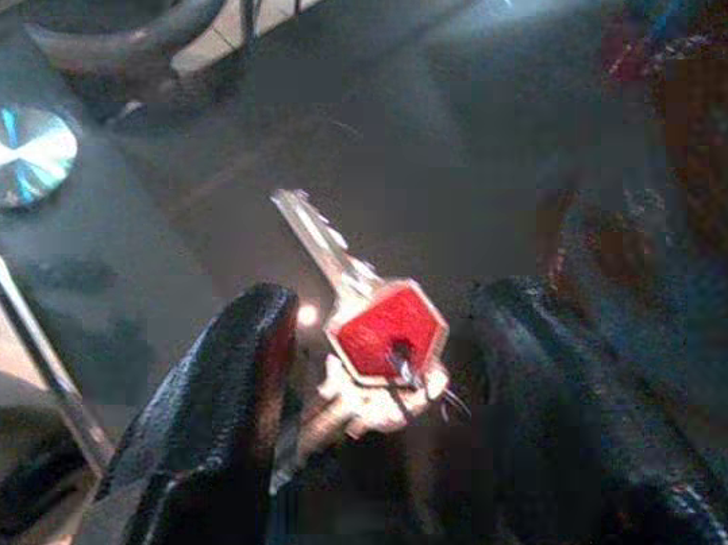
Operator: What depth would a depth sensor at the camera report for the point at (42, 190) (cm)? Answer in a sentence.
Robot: The range from the camera to the point at (42, 190) is 12.3 centimeters.
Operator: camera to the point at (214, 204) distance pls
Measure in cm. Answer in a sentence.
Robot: Along the camera's viewing axis, the point at (214, 204) is 13.3 centimeters out.
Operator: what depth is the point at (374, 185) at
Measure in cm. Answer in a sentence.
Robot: The point at (374, 185) lies at roughly 13.8 centimeters from the camera.
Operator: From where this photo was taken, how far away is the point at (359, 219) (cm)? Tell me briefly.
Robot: The depth of the point at (359, 219) is 13.3 centimeters.
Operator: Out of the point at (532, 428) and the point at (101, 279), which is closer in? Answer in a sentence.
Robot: Between the point at (532, 428) and the point at (101, 279), the one more in the foreground is the point at (532, 428).
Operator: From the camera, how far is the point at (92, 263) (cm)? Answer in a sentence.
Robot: The distance from the camera to the point at (92, 263) is 12.1 centimeters.
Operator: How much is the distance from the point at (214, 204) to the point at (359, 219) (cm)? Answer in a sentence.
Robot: The direct distance between the point at (214, 204) and the point at (359, 219) works out to 3.6 centimeters.
